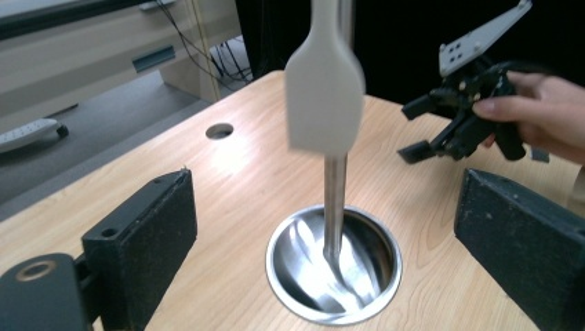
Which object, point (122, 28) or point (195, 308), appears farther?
point (122, 28)

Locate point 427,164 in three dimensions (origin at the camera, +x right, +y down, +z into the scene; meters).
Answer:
(0.194, -0.001, 0.433)

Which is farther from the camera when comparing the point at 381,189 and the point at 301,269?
the point at 381,189

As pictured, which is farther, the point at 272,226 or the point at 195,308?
the point at 272,226

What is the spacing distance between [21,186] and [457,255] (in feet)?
5.85

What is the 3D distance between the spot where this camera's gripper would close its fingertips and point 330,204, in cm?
16.3

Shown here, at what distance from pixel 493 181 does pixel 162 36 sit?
165.5 cm

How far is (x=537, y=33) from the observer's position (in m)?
0.95

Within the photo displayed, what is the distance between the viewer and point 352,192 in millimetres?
404

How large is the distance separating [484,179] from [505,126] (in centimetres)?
29.1

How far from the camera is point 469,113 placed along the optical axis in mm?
318

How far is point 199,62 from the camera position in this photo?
168.1cm

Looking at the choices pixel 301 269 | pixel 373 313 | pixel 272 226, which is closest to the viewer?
pixel 373 313

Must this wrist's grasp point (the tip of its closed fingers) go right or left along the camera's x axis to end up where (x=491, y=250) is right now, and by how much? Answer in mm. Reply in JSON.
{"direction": "right", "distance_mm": 44}

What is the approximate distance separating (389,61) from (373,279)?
1.26 metres

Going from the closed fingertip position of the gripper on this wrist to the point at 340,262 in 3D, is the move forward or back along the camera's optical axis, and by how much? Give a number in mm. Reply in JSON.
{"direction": "forward", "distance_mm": 212}

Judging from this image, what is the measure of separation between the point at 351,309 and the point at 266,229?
13.4cm

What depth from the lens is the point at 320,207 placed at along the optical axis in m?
0.39

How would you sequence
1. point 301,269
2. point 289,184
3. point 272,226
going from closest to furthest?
point 301,269, point 272,226, point 289,184

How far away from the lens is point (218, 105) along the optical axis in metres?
0.60

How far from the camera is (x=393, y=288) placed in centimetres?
29.7

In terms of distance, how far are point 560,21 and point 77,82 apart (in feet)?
5.73

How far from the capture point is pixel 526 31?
96.7cm

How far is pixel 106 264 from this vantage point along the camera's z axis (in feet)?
0.20

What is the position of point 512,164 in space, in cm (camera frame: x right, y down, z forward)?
(31.2, -0.1, 42.2)

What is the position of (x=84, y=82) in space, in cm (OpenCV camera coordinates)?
(-88.4, -35.6, 126.3)

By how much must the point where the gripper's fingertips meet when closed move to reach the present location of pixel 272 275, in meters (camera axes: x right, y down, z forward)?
(-0.031, 0.109, 0.205)
